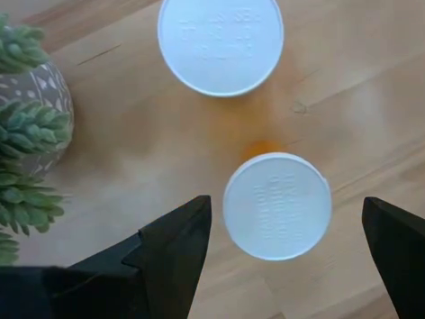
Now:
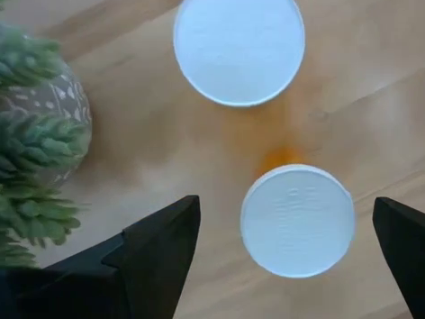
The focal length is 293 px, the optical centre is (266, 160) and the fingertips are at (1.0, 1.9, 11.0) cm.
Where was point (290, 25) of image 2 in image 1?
[269, 21]
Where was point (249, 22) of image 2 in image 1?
[231, 17]
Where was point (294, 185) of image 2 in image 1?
[274, 172]
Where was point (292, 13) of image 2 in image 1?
[271, 8]
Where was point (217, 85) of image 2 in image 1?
[201, 77]
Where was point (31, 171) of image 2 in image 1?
[14, 158]
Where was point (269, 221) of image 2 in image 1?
[250, 205]
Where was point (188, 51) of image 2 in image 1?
[173, 44]
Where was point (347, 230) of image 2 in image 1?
[323, 215]
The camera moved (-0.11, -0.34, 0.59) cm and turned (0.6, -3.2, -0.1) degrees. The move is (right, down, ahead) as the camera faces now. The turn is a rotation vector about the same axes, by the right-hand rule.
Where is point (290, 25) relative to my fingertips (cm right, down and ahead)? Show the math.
Same point in image 1: (269, 21)
Lens distortion: small
Without the rotation = (269, 21) rotated by (-0.6, 3.2, 0.1) degrees = (286, 24)
Parallax in x = 286 - 290 = -4 px, too small to triangulate
Depth ≈ 9.6 cm
Right of the camera = (x - centre x) × depth / focal length = (290 - 266) × 9.6 / 293 = 0.8 cm
Down from the camera = (y - centre y) × depth / focal length = (25 - 160) × 9.6 / 293 = -4.4 cm
From the fingertips = (right, down, depth) - fingertips = (0.8, -4.4, 9.6) - (1.0, 1.9, 11.0) = (-0.2, -6.3, -1.4) cm
Between the fingers? no
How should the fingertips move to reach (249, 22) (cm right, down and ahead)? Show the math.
Same point in image 1: (231, 17)
Lens distortion: small
Without the rotation = (231, 17) rotated by (-0.6, 3.2, 0.1) degrees = (248, 21)
Parallax in x = 248 - 249 = -1 px, too small to triangulate
Depth ≈ 9.5 cm
Right of the camera = (x - centre x) × depth / focal length = (249 - 266) × 9.5 / 293 = -0.6 cm
Down from the camera = (y - centre y) × depth / focal length = (22 - 160) × 9.5 / 293 = -4.5 cm
From the fingertips = (right, down, depth) - fingertips = (-0.6, -4.5, 9.5) - (1.0, 1.9, 11.0) = (-1.6, -6.4, -1.5) cm
Between the fingers? no
